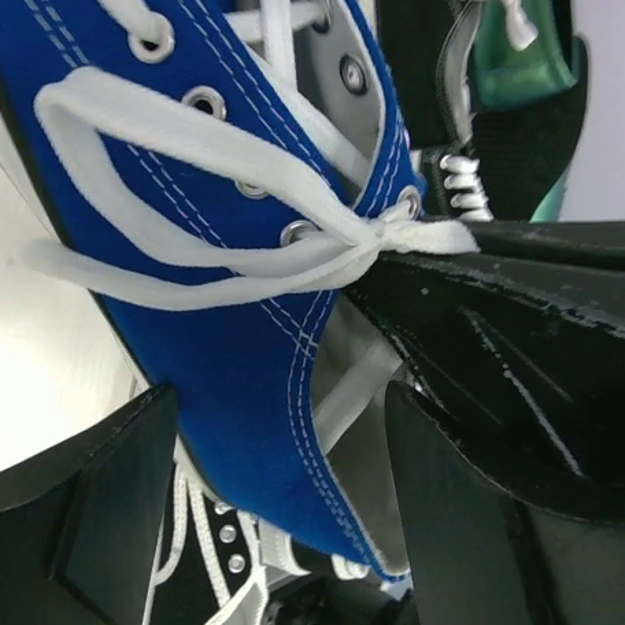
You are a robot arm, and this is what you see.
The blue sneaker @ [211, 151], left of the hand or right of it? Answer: left
